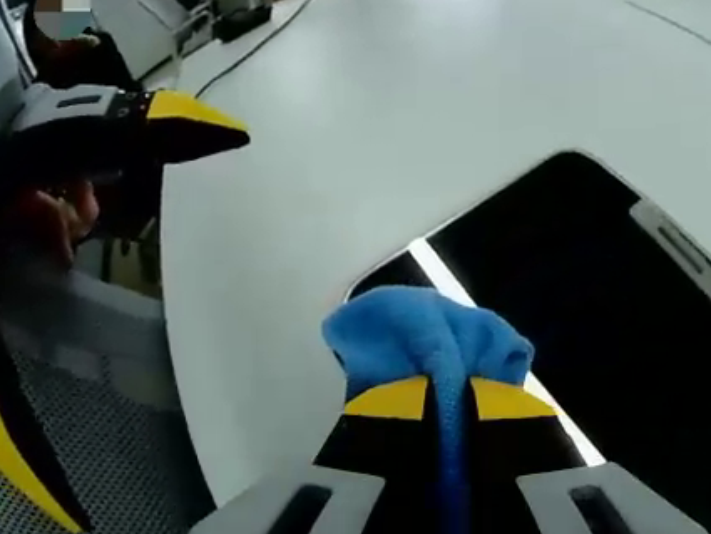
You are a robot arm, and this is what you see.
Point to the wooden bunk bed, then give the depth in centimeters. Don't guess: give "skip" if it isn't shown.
skip
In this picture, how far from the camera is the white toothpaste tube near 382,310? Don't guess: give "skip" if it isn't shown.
skip
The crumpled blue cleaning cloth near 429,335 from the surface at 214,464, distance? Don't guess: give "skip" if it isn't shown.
13.2 centimeters.
